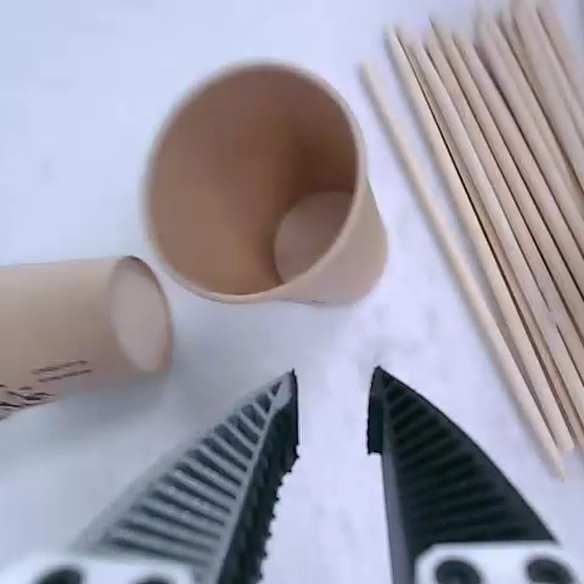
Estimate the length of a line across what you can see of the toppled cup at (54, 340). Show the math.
Actual size ≈ 6.3 cm
Edge pixels: (49, 263), (58, 397)
Apparent size = √((58 − 49)² + (397 − 263)²) = 134 px
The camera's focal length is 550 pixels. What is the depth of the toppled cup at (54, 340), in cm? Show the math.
Distance from the camera = focal length × actual size ÷ apparent size = 550 × 6.3 ÷ 134 = 25.9 cm
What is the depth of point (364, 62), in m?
0.273
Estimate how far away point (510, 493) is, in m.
0.092
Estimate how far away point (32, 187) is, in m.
0.338
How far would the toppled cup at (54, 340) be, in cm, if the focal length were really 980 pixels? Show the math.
Distance from the camera = focal length × actual size ÷ apparent size = 980 × 6.3 ÷ 134 = 46.1 cm
